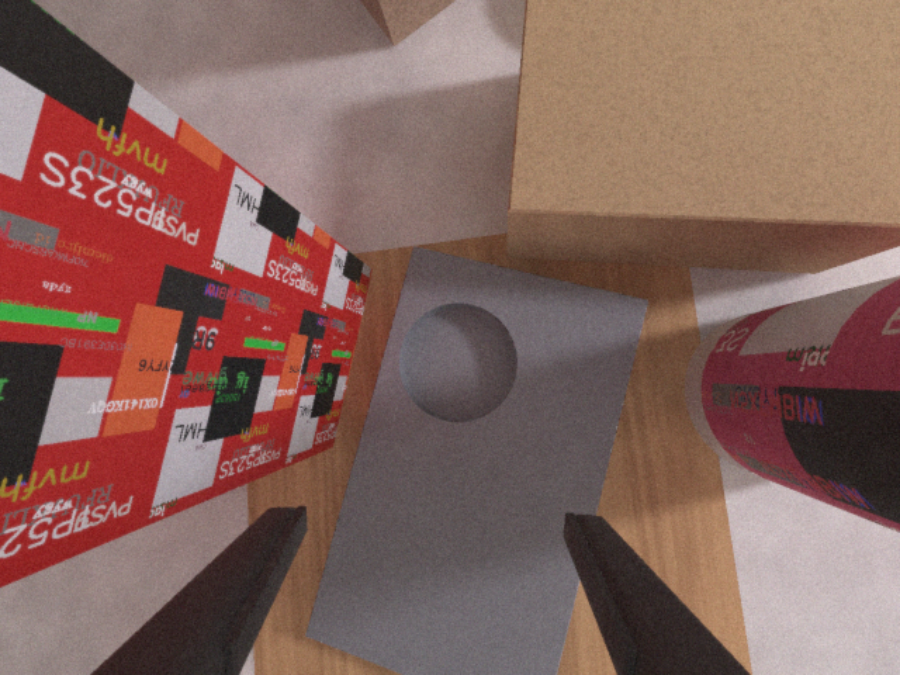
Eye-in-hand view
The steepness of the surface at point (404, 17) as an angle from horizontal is 90°.
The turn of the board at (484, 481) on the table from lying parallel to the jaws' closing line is 77°.
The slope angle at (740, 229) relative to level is 90°.
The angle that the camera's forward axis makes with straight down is 9°.
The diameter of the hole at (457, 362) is 50 mm.
